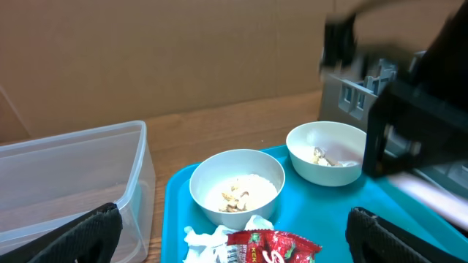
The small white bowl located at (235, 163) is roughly 11.8cm across.
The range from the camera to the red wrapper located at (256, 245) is 19.4cm.
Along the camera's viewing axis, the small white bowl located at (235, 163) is 35.6cm out.
